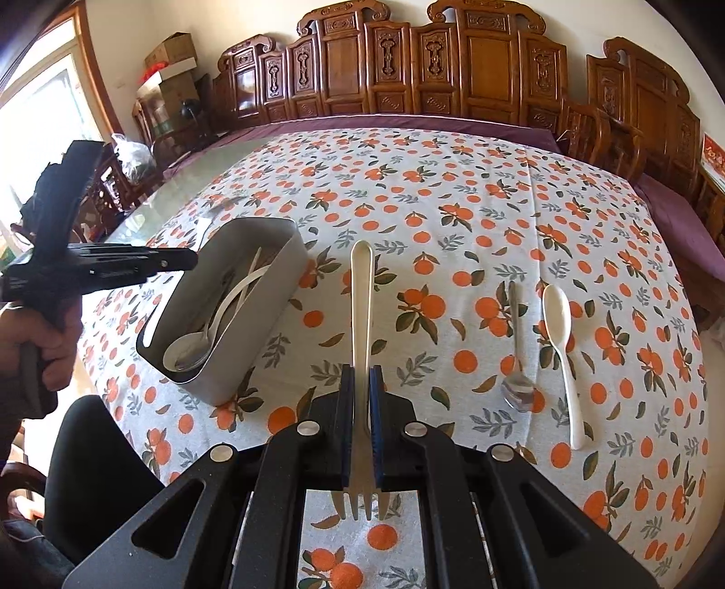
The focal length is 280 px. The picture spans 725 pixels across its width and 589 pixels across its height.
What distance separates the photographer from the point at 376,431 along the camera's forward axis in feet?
0.270

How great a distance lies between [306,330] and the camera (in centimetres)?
27.0

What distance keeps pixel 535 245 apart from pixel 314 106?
1.456 meters

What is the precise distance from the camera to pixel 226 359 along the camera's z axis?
21.8cm

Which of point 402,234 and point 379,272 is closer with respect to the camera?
point 379,272

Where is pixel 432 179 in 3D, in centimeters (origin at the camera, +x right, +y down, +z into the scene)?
(11.8, -20.8, 41.5)

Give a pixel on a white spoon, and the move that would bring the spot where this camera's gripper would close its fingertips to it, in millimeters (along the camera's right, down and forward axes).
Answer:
[562, 354], offset (183, 8, 74)

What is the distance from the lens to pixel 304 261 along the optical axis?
1.022 feet

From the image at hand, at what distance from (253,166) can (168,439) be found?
61.2cm

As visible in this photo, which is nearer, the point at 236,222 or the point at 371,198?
the point at 236,222

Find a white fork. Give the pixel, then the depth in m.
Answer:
(363, 326), 0.137 m

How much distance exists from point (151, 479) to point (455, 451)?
302 millimetres

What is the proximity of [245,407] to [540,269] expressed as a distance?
1.117ft

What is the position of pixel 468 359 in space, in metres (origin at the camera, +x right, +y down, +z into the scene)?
(0.093, 0.046, 0.225)

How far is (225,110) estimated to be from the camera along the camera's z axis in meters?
1.440

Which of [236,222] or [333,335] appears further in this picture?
[236,222]

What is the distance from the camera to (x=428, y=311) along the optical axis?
0.261 metres

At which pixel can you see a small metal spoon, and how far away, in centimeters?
(517, 354), 21.8 centimeters

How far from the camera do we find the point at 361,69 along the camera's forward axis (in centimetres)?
100.1

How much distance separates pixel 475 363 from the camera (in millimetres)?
221
